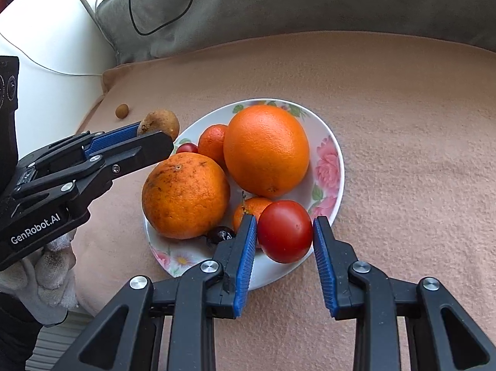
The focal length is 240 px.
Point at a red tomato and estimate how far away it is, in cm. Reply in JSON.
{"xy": [283, 225], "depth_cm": 11.2}
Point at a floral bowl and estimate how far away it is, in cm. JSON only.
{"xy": [319, 192], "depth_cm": 16.9}
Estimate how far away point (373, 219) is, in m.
0.166
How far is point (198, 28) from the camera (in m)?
0.318
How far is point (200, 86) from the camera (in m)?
0.327
